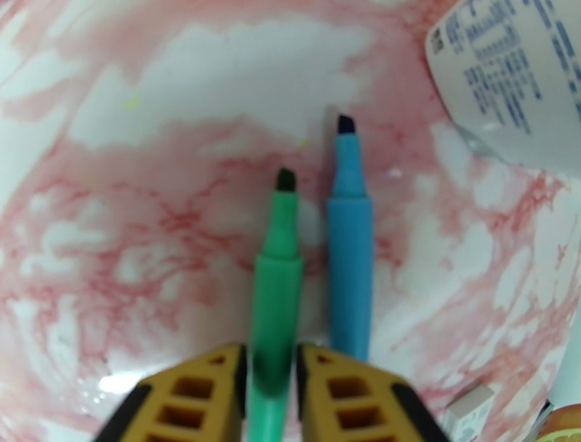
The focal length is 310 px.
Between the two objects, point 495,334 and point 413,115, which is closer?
point 413,115

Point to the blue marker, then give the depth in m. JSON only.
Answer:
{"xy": [350, 240], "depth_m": 0.089}

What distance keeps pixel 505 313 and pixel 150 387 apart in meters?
0.17

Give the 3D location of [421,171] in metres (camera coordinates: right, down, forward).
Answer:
(0.055, -0.015, 0.104)

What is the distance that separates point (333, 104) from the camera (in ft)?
0.32

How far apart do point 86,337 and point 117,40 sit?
11.2 cm

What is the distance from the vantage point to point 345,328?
0.303ft

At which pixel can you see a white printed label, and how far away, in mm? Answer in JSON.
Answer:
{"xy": [508, 80], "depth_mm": 60}

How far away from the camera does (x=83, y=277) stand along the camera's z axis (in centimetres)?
9.1

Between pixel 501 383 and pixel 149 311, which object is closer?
pixel 149 311

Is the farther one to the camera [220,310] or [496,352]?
[496,352]

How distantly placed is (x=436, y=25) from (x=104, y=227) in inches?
5.67

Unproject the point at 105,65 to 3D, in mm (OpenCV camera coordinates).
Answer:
(-60, -51, 84)

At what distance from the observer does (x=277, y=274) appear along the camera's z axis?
8.6cm

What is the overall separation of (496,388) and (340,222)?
0.594 feet

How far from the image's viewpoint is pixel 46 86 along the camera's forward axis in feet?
0.27

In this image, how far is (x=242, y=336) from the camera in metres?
0.10

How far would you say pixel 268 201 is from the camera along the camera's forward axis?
0.318ft

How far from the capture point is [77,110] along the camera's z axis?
0.277 feet

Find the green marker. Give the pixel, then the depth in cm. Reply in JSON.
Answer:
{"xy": [276, 291], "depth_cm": 8.6}
